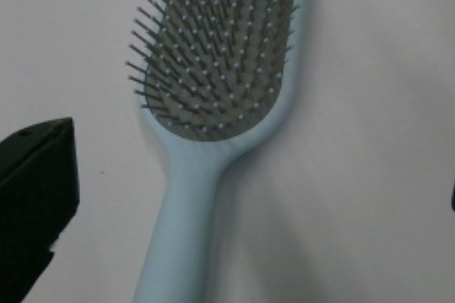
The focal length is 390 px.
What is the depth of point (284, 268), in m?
0.154
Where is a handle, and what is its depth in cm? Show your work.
Position in the image: (172, 273)
Edges: (154, 235), (208, 243)
Apparent size = √((208 - 154)² + (243 - 235)²) = 55 px
Physical size ≈ 2.1 cm
Depth = focal length · physical size / apparent size = 390 · 2.1 / 55 = 14.9 cm
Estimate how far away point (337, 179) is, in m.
0.163
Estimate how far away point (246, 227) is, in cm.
16.2
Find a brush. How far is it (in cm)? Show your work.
Position in the image: (216, 23)
Edges: (141, 104), (282, 118)
Apparent size = √((282 - 141)² + (118 - 104)²) = 142 px
Physical size ≈ 6.0 cm
Depth = focal length · physical size / apparent size = 390 · 6.0 / 142 = 16.5 cm
